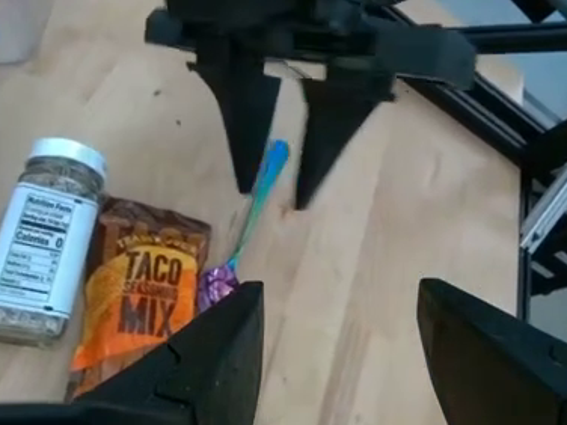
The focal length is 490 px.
**Question:** If the image is rotated 180 degrees, which side of the spice jar does the orange taco mix packet at pixel (133, 293) end up on: right or left?
**Answer:** left

**Question:** Counting pixel columns from the left edge, does the orange taco mix packet at pixel (133, 293) sit in a higher-numbered column than the spice jar?
**Answer:** yes

